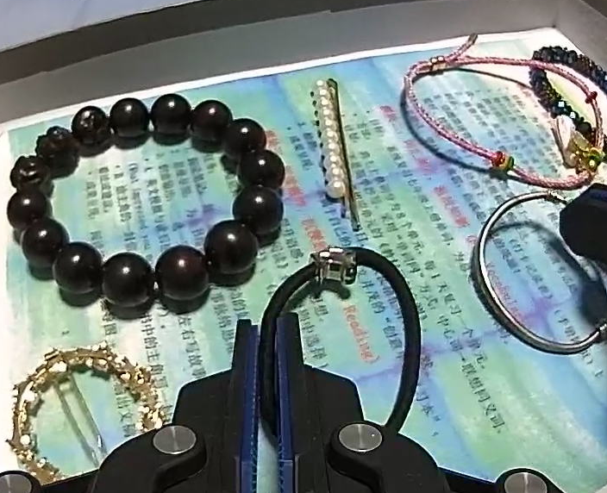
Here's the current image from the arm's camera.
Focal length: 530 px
point [545, 135] to point [160, 323] depth separation (meters)	0.05
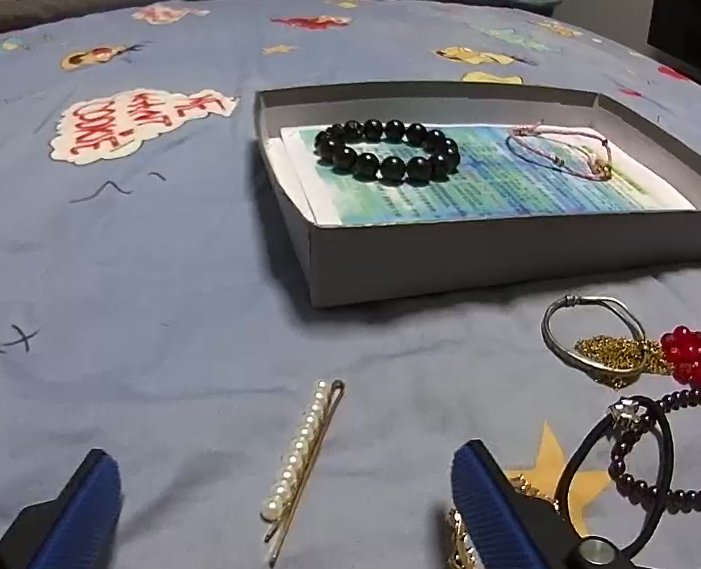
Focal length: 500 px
point [31, 87] to point [154, 200] depth separation (meters)	0.19
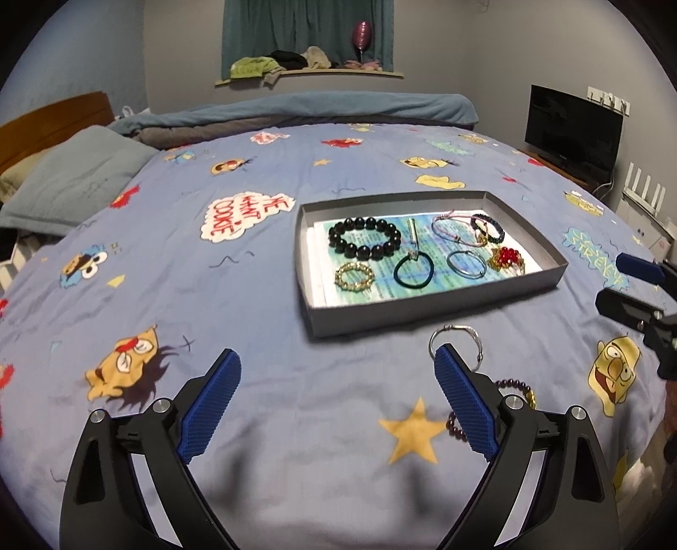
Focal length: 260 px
point [418, 274] to point [139, 372] depth separation (meters)	0.10
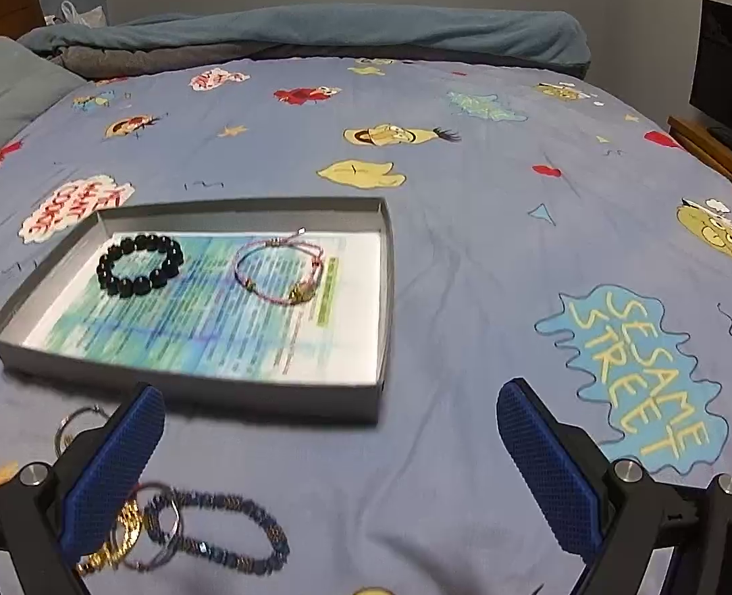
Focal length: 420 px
point [100, 31] to point [503, 570] depth separation (meters)	0.77
